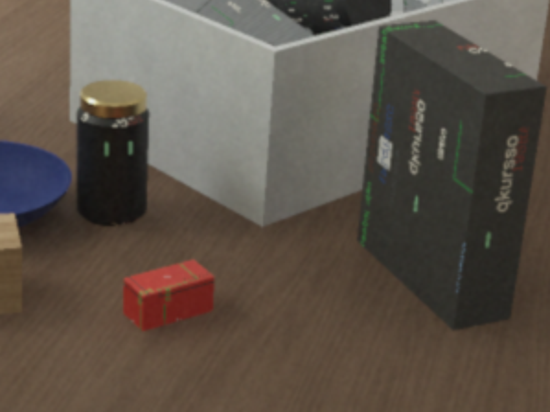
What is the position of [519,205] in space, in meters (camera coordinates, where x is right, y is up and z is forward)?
(0.191, 0.001, 1.059)

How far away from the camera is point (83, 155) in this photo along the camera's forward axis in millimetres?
1181

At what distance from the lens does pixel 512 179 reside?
1044mm

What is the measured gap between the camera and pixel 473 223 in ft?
3.432

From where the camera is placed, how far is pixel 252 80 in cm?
118.3

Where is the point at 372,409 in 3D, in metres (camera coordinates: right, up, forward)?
(0.070, -0.147, 0.983)

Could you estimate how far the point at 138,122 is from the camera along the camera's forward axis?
1.169 m

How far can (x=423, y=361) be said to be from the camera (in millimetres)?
1044

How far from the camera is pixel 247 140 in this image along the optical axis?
1.211 metres

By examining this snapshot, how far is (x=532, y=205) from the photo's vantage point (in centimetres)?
130.6

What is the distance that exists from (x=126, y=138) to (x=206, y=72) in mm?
111
